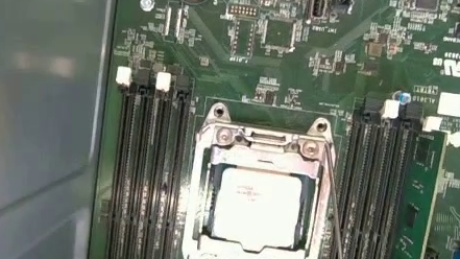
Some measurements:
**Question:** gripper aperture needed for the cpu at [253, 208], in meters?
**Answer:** Best guess: 0.05 m.

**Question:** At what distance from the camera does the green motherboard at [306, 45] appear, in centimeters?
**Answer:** 22 cm from the camera.

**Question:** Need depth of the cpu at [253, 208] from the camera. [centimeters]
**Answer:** The cpu at [253, 208] sits about 22 cm away.

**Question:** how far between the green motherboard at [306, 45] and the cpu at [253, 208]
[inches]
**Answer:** It's about 4 in.

